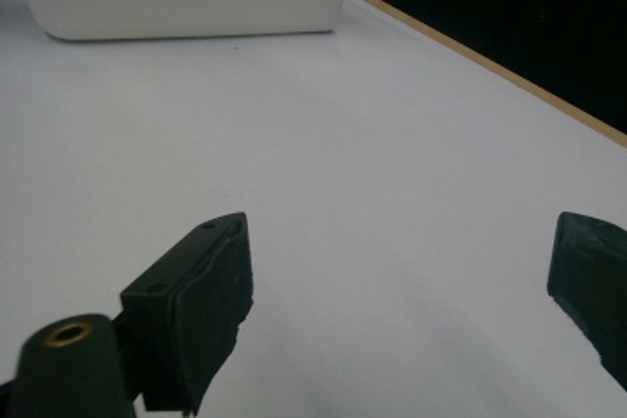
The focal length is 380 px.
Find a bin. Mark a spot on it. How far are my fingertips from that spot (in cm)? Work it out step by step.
Where the fingertips would meet: at (395, 230), depth ≈ 11.2 cm
Bin: at (187, 20), depth ≈ 31.6 cm
Forward = object depth - fingertip depth = 31.6 - 11.2 = 20.4 cm
Right of the fingertips ≈ -15.8 cm
Down from the fingertips ≈ -16.4 cm
Total distance = sqrt(forward^2 + right^2 + down^2) = sqrt(20.4^2 + (-15.8)^2 + (-16.4)^2) = 30.6 cm
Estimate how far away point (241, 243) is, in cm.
8.9
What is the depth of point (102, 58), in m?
0.277
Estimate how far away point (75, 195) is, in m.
0.183
